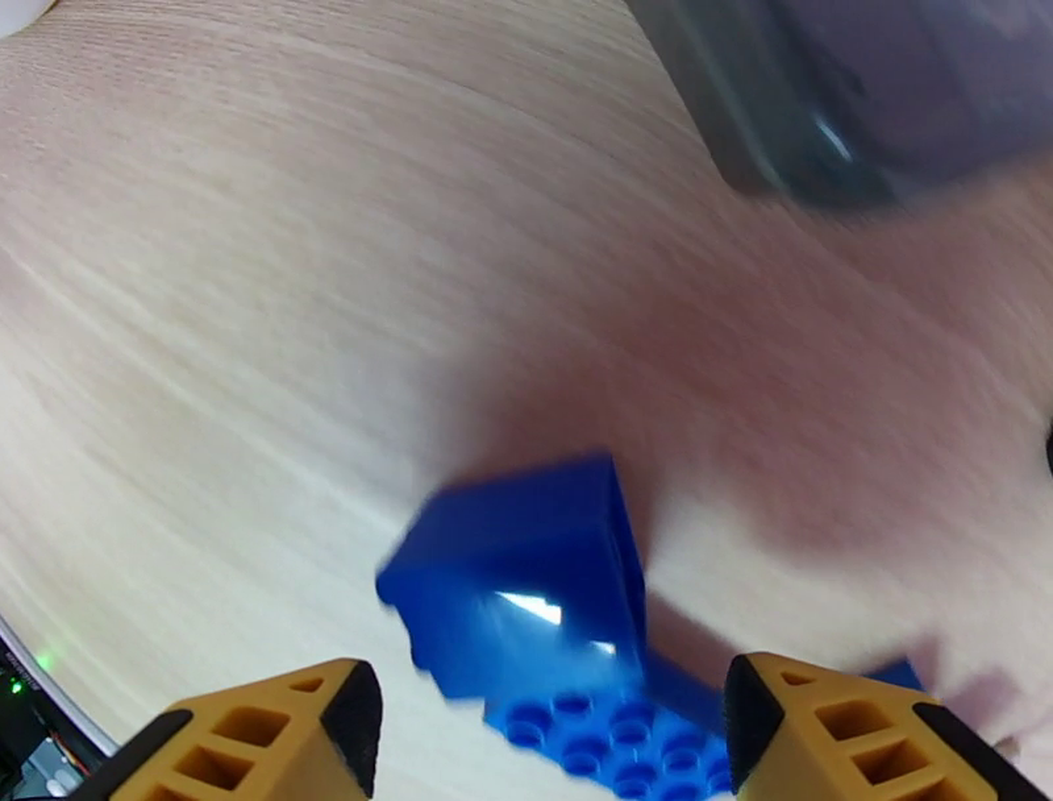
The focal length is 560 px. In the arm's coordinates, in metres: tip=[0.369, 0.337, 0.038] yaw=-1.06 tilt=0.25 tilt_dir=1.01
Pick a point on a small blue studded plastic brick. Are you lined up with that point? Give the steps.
Small blue studded plastic brick: pixel (513, 582)
Going straight down, the gripper lands at: (556, 690)
Offset right in the image ≈ -0.006 m
Offset up in the image ≈ 0.025 m
Image right, in the arm's axes = (cos(yaw), sin(yaw)) = (cos(-1.06), sin(-1.06)) = (0.489, -0.872)
Image up, in the arm's axes = (-sin(yaw), cos(yaw)) = (0.872, 0.489)
Move = offset right × image right + offset up × image up = -0.006 × (0.489, -0.872) + 0.025 × (0.872, 0.489) = (0.019, 0.017) m
Target = tip + move = (0.369, 0.337) + (0.019, 0.017) = (0.388, 0.354) m
Distance to move = √(0.019² + 0.017²) = 0.025 m
Lined up (within 0.02 m)? 0.025 ≥ 0.02, so no
